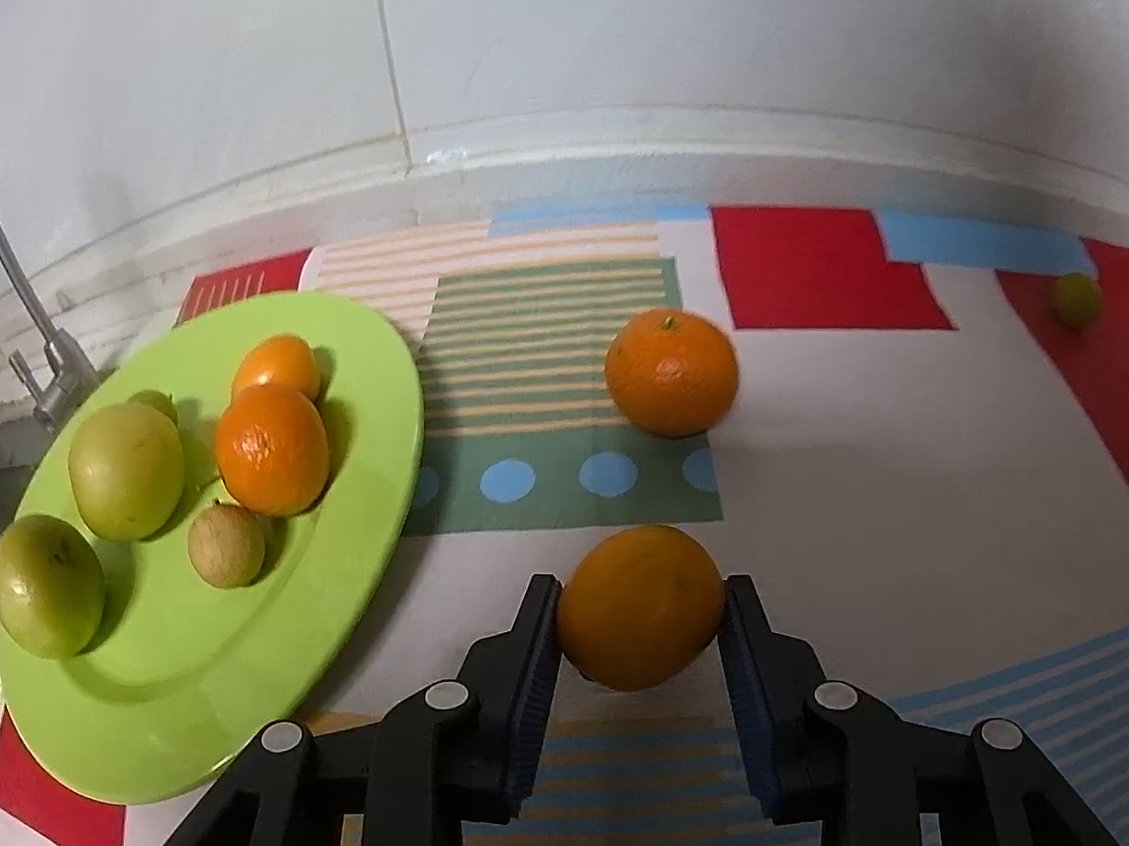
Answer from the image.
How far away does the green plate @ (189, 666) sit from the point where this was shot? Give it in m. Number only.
0.118
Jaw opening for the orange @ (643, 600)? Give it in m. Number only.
0.033
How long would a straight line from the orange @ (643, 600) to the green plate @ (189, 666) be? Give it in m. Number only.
0.141
